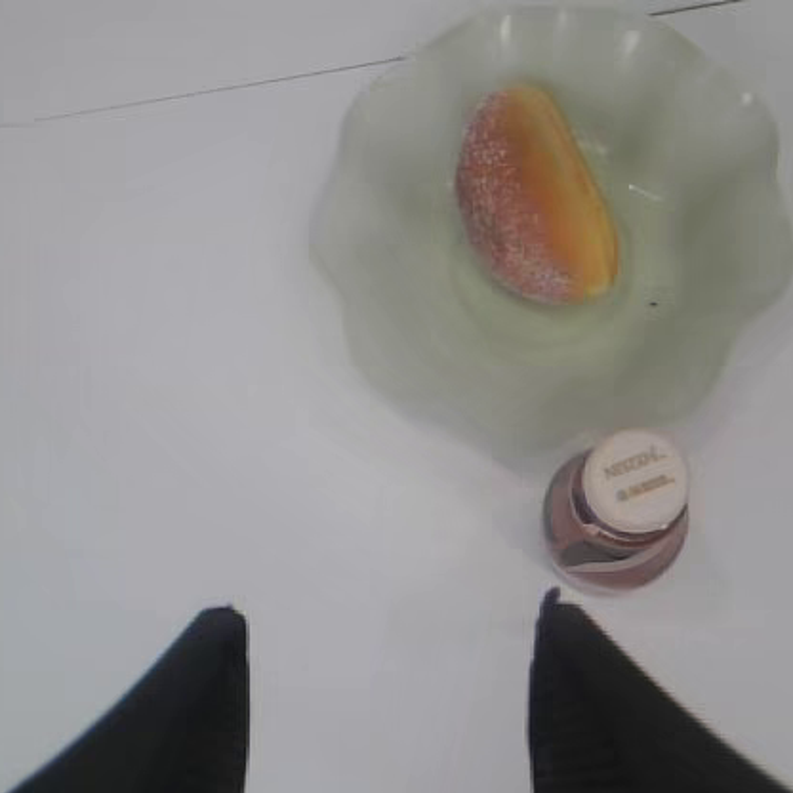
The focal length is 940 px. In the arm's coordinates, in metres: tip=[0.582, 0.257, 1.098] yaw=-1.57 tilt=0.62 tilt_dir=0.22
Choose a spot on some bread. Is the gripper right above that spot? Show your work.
Bread: at (542, 229)
Spot straight below the gripper: (487, 659)
Error right in the image ≈ 0.031 m
Error up in the image ≈ 0.190 m
Image right, in the arm's axes = (cos(yaw), sin(yaw)) = (cos(-1.57), sin(-1.57)) = (0.001, -1.000)
Image up, in the arm's axes = (-sin(yaw), cos(yaw)) = (1.000, 0.001)
Move = error right × image right + error up × image up = 0.031 × (0.001, -1.000) + 0.190 × (1.000, 0.001) = (0.190, -0.031) m
Goal = tip + move = (0.582, 0.257) + (0.190, -0.031) = (0.772, 0.226) m
Distance to move = √(0.190² + (-0.031)²) = 0.193 m
Lined up (within 0.02 m)? 0.193 ≥ 0.02, so no
